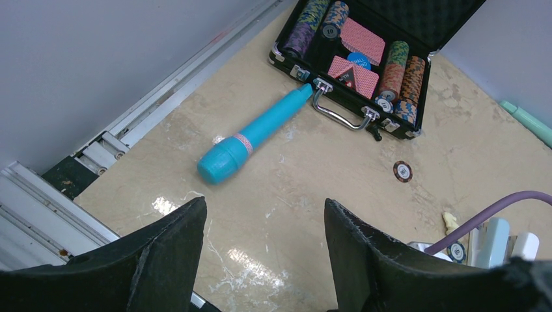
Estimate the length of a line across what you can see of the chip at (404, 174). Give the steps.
True size ~ 4.0 cm
Edge pixels: (396, 162), (409, 181)
Size in pixels = sqrt((409 - 396)**2 + (181 - 162)**2) = 23 px
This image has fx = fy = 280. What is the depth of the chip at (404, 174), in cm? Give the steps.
Distance = focal length * true size / size in pixels = 280 * 4.0 / 23 = 48.7 cm
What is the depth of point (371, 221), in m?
0.440
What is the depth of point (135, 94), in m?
0.392
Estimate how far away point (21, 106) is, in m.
0.259
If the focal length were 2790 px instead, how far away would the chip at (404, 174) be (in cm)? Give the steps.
Distance = focal length * true size / size in pixels = 2790 * 4.0 / 23 = 485.2 cm
